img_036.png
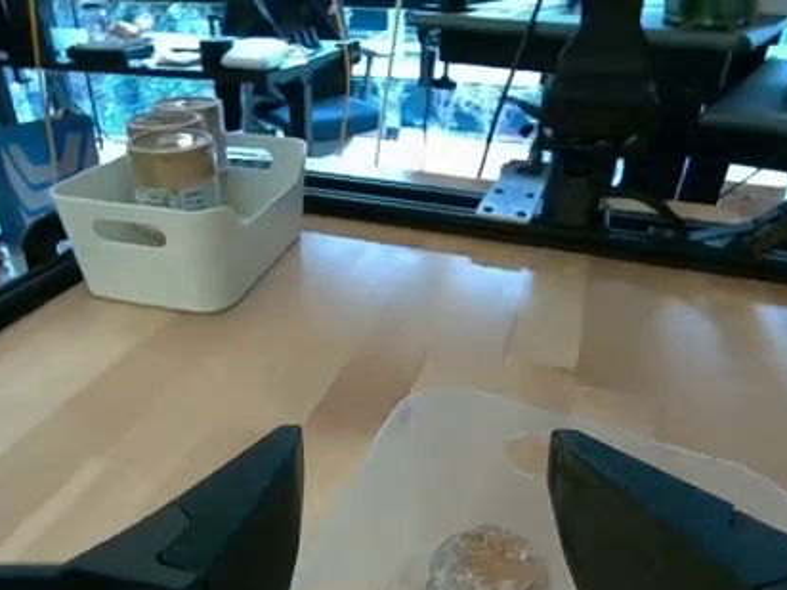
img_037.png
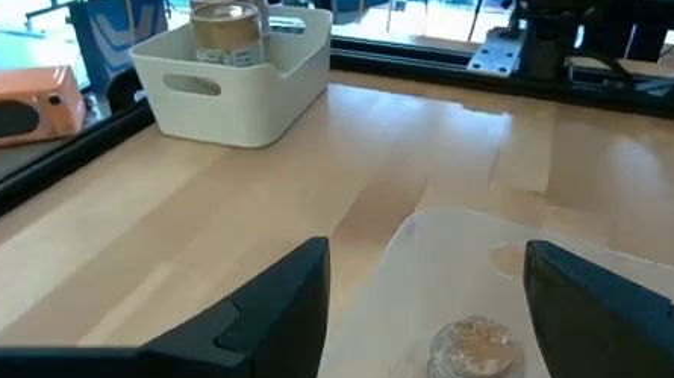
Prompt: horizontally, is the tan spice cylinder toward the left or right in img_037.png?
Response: Left.

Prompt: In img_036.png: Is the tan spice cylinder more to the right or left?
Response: Left.

